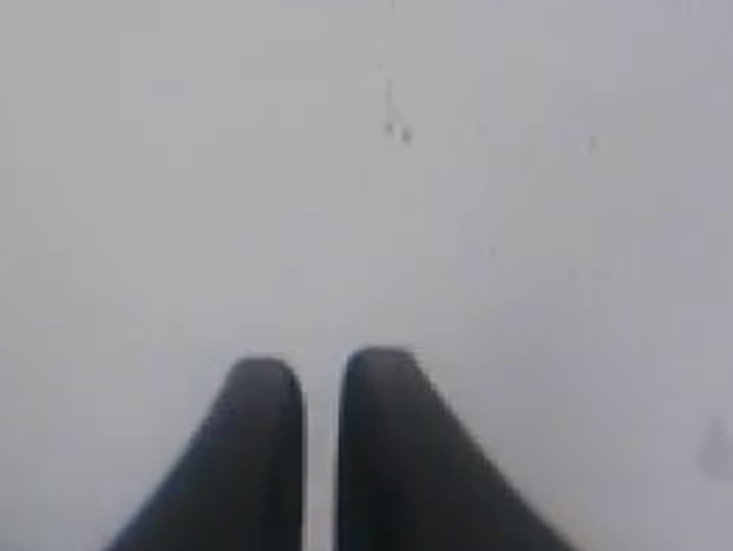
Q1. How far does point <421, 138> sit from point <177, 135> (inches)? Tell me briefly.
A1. The distance of point <177, 135> from point <421, 138> is about 4.8 inches.

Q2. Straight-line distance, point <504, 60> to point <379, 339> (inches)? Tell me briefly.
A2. Point <504, 60> and point <379, 339> sit about 6.1 inches from each other.

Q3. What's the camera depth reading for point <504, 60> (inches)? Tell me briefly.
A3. From the lens, point <504, 60> is about 27.2 inches away.

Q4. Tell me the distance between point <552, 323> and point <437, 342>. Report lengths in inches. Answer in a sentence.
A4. Point <437, 342> lies at a distance from point <552, 323> of about 2.4 inches.

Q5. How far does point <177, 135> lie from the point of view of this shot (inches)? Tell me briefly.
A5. The photo places point <177, 135> at a depth of 26.6 inches.

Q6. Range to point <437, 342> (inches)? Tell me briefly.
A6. Point <437, 342> is at a depth of 28.0 inches.

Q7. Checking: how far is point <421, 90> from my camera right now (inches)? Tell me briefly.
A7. Point <421, 90> is at a depth of 27.1 inches.

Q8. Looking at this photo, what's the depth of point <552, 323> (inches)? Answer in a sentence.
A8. From where the picture was taken, point <552, 323> is about 28.2 inches away.

